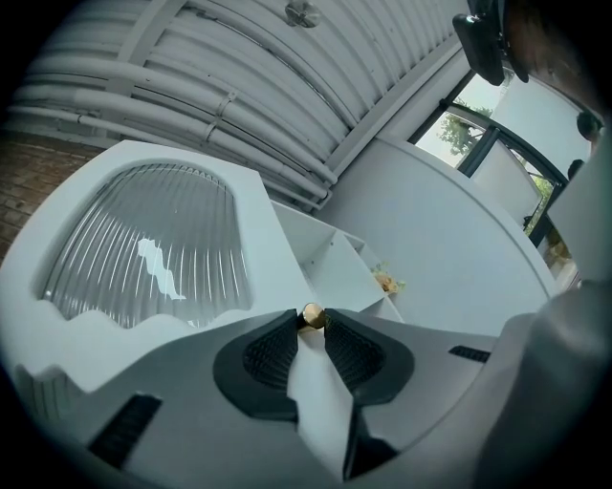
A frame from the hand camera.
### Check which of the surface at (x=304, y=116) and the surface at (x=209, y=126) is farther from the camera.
The surface at (x=304, y=116).

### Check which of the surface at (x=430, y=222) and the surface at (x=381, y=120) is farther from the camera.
The surface at (x=381, y=120).

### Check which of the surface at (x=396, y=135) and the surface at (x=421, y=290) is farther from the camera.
The surface at (x=396, y=135).

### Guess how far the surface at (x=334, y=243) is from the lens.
60.6 cm.

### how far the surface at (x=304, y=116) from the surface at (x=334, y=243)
115.5 cm.

